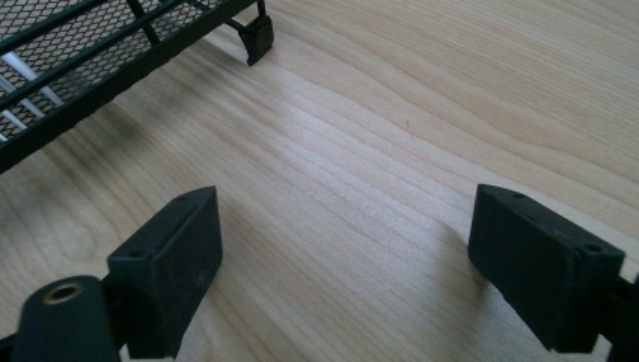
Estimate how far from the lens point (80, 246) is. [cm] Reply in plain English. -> Somewhere near 12.0 centimetres.
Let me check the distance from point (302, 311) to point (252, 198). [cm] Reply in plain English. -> About 4.6 centimetres.
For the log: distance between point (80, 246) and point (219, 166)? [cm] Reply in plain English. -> Approximately 5.8 centimetres.
